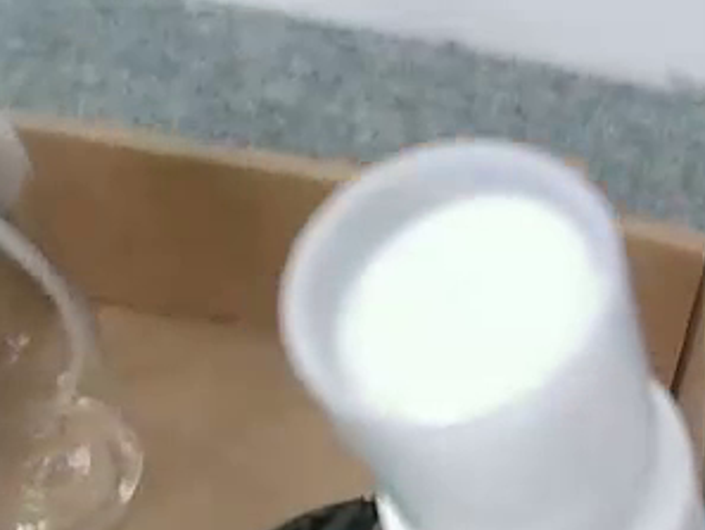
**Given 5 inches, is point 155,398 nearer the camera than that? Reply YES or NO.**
NO

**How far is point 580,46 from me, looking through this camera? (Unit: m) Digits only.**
0.303

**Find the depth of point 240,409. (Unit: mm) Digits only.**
237

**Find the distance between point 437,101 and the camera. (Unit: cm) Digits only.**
28.7

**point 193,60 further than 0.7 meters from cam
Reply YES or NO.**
NO

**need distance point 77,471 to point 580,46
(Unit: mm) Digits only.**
175

